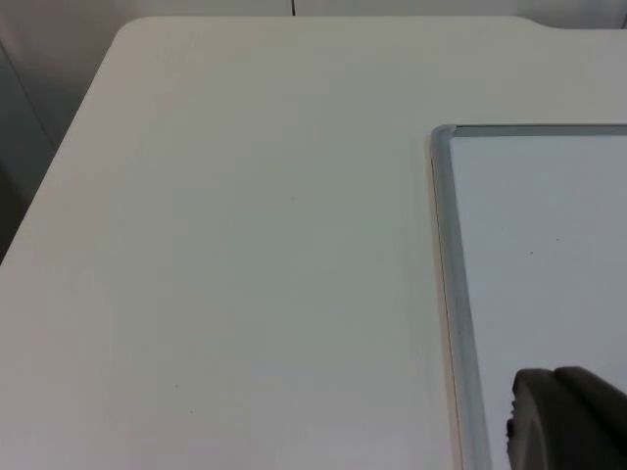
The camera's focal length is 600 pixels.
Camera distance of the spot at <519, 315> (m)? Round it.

0.46 meters

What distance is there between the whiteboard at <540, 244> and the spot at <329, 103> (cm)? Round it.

27 centimeters

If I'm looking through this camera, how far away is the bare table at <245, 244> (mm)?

511 millimeters

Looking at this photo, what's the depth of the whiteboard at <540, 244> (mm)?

503 millimeters

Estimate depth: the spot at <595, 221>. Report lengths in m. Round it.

0.52 meters

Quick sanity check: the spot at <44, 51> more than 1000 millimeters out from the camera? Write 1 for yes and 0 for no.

0

